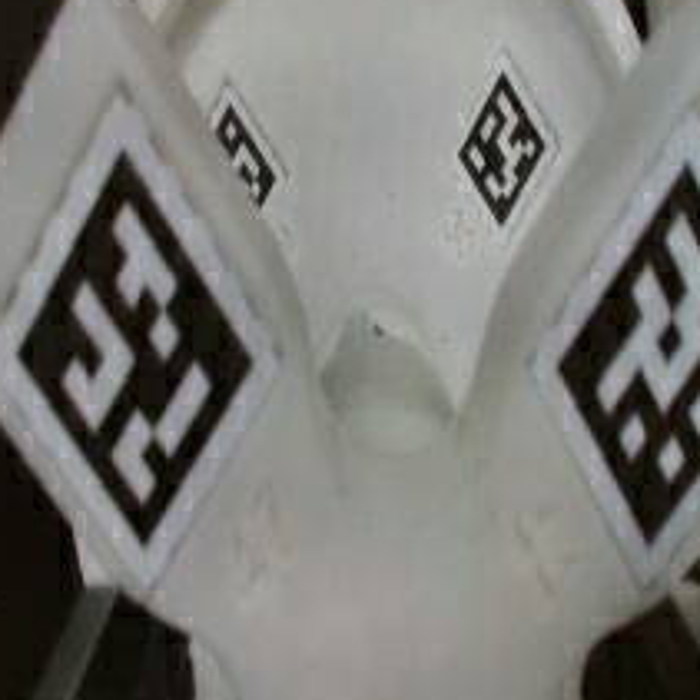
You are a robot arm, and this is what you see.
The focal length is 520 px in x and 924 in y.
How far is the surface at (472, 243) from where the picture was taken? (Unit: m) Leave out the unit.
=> 0.170
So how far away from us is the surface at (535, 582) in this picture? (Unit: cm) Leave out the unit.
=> 6.4
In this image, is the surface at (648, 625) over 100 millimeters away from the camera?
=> no
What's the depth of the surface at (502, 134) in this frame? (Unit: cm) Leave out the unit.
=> 16.6
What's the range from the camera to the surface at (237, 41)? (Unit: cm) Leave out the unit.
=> 16.4
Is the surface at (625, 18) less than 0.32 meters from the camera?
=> yes
